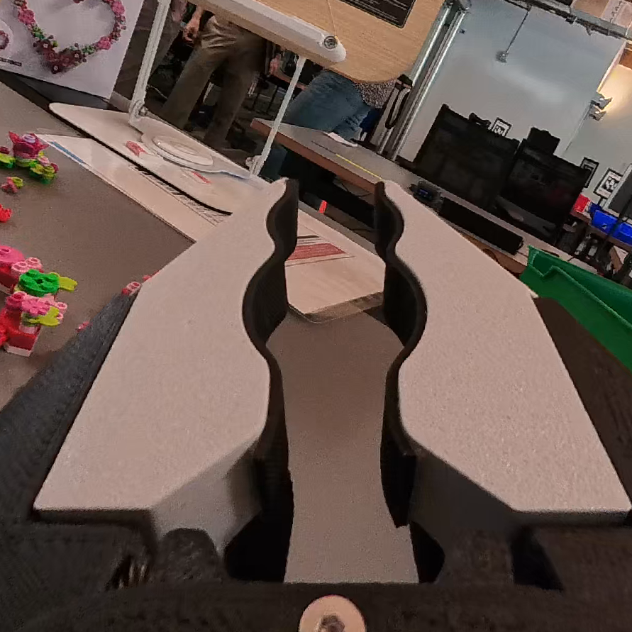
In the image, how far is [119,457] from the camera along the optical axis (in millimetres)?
74

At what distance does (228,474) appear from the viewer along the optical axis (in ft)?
0.24

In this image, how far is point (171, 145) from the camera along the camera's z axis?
552 mm

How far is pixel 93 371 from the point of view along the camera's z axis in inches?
3.34

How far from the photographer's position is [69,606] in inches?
2.25

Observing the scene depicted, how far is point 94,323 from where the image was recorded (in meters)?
0.09
